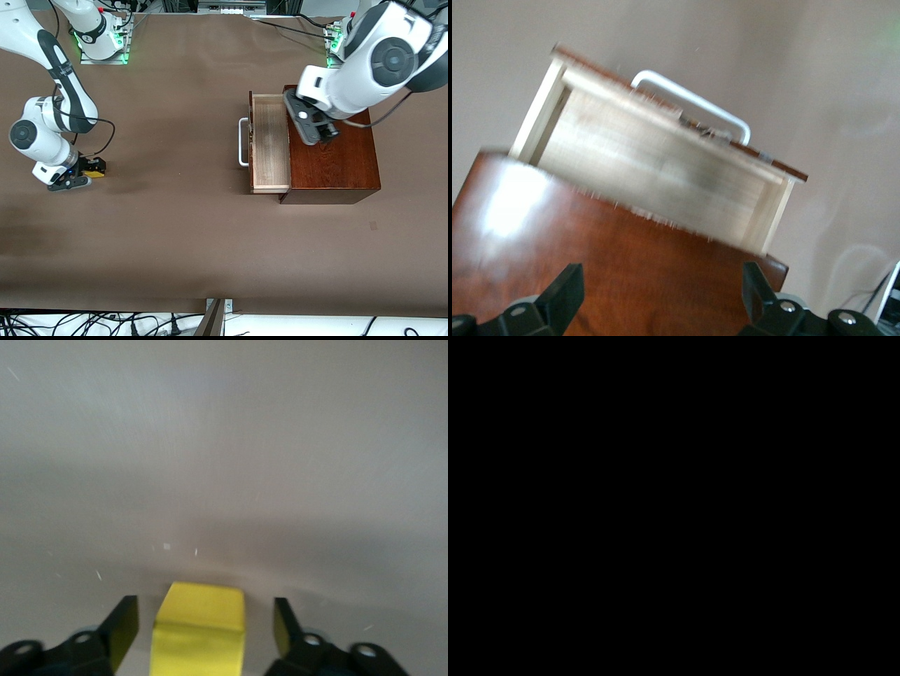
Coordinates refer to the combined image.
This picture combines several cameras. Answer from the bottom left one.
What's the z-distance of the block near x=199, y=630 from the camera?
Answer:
The block near x=199, y=630 sits about 13.9 centimeters away.
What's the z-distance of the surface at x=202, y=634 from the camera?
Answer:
The surface at x=202, y=634 sits about 13.8 centimeters away.
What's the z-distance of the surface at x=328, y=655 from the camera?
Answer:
The surface at x=328, y=655 sits about 10.3 centimeters away.
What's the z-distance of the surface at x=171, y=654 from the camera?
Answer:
The surface at x=171, y=654 sits about 13.9 centimeters away.
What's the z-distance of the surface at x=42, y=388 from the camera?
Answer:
The surface at x=42, y=388 sits about 18.0 centimeters away.
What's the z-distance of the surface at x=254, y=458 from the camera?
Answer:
The surface at x=254, y=458 sits about 18.0 centimeters away.
